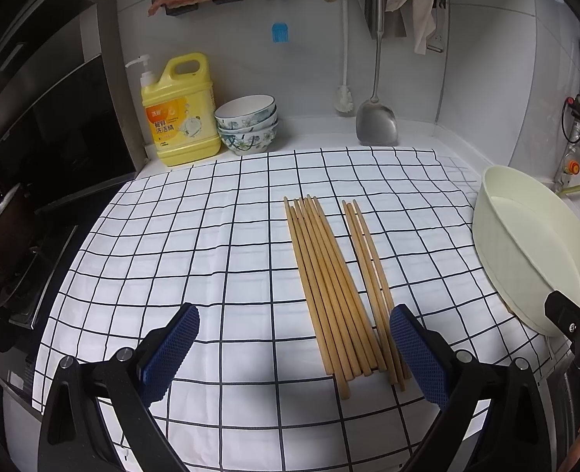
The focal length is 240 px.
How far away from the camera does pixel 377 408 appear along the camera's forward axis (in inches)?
5.54

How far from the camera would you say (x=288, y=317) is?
0.682 feet

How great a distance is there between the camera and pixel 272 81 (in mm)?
420

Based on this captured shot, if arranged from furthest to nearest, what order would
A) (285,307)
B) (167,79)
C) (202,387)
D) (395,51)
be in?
(395,51) → (167,79) → (285,307) → (202,387)

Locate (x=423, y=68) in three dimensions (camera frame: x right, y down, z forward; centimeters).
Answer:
(31.9, -40.5, 39.9)

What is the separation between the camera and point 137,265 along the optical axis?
0.257 meters

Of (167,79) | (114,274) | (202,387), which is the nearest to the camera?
(202,387)

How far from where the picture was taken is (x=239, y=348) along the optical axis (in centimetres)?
18.6

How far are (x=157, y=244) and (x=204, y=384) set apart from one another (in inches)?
7.71

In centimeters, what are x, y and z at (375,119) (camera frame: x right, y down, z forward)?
(16.8, -23.1, 40.7)

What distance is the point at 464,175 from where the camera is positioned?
1.201 feet

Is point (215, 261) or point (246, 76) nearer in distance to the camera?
point (215, 261)

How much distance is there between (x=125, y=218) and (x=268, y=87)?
375mm

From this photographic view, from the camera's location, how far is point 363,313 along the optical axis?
201mm

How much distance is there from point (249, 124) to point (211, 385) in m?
0.379

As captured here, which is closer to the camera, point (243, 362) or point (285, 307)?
point (243, 362)

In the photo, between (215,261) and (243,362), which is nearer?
(243,362)

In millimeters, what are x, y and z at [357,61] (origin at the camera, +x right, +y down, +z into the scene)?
(142, -372, 392)

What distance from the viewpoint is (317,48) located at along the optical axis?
1.221ft

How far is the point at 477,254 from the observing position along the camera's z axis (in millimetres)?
240

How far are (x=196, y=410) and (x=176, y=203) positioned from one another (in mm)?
293

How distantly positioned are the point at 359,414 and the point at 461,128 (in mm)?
603

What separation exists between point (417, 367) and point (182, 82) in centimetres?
47.6
